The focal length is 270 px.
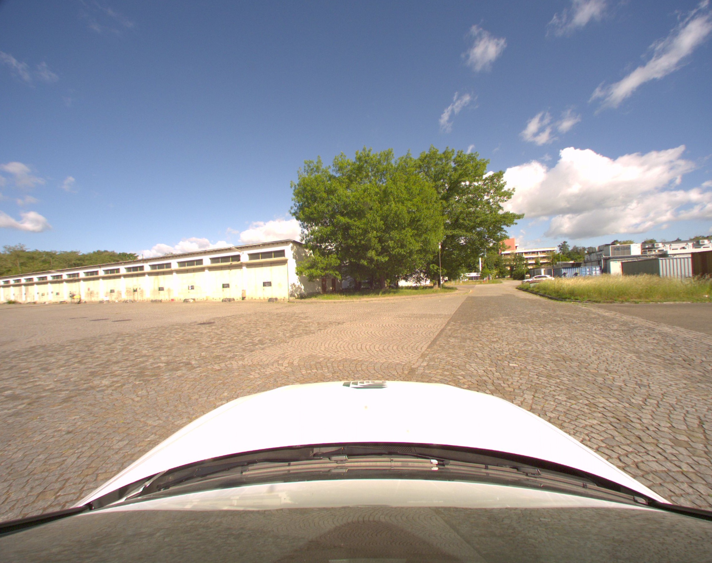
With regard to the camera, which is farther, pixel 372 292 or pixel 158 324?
pixel 372 292

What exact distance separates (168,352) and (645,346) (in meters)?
10.5

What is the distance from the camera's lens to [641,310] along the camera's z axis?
34.1 ft

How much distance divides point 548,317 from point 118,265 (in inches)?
1984

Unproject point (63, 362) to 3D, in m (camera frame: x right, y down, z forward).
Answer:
(-6.58, 1.81, 5.89)

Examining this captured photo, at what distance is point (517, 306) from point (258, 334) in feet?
39.6

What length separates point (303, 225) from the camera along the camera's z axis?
2628 cm

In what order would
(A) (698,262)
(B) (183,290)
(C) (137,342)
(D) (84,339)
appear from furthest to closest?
(B) (183,290) → (A) (698,262) → (D) (84,339) → (C) (137,342)

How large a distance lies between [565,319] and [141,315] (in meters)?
22.9

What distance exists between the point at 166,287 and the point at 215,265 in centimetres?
1001

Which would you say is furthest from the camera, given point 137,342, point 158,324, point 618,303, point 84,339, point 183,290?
point 183,290

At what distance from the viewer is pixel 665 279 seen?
1401 cm

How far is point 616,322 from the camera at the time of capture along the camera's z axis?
8.17m

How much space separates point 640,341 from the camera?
582 centimetres

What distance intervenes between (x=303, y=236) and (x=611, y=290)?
72.5ft

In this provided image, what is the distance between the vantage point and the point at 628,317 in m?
9.08

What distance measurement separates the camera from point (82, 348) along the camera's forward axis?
7238 millimetres

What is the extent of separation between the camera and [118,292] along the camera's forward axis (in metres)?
38.4

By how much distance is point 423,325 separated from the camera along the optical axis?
8620 millimetres

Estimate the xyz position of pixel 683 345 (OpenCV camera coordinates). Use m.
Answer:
(6.58, 1.32, 5.43)

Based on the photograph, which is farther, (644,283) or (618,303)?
(644,283)

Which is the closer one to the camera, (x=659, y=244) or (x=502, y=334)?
(x=502, y=334)

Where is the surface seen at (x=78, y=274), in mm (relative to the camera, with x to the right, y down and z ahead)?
(-45556, -879, 43007)
